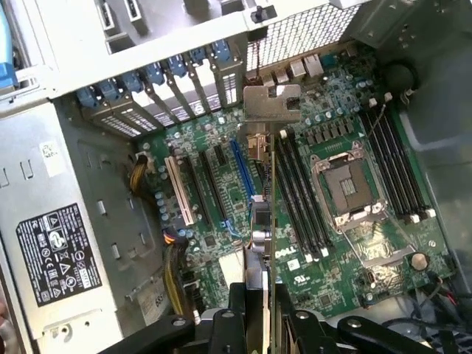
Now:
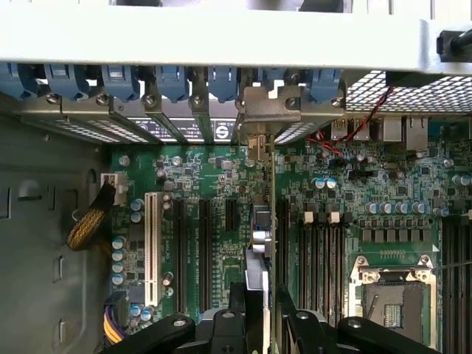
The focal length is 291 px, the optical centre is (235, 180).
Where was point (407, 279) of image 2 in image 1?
[348, 159]
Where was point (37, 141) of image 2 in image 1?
[100, 134]
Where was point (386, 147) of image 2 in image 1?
[305, 82]
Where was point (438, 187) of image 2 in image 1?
[348, 95]
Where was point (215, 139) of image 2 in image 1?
[196, 114]
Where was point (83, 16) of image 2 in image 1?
[115, 57]
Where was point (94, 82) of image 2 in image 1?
[121, 89]
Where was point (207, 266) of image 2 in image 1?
[217, 193]
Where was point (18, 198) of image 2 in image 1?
[102, 161]
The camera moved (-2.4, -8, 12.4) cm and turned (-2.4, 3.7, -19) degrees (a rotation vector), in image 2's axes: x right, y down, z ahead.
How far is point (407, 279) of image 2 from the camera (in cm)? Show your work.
In image 1: (348, 159)
Lens distortion: small
Corrected for the turn = (348, 159) rotated by (2.4, -3.7, 19) degrees = (330, 182)
Parallax in y = 182 - 279 = -97 px
Pixels from centre = 182 - 180 = 2 px
Depth = (focal length * move down - pixels from centre * move ahead) / parallax = (291 * (-8) - 2 * 12.4) / (-97) = (-2328 - 24.8) / (-97) = -2352.8 / (-97) = 24.3 cm
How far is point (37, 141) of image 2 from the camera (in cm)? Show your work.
In image 1: (100, 134)
Lens distortion: small
Corrected for the turn = (100, 134) rotated by (2.4, -3.7, 19) degrees = (101, 73)
Parallax in y = 73 - 141 = -68 px
Pixels from centre = 73 - 180 = -107 px
Depth = (focal length * move down - pixels from centre * move ahead) / parallax = (291 * (-8) - (-107) * 12.4) / (-68) = (-2328 - (-1326.8)) / (-68) = -1001.2 / (-68) = 14.7 cm
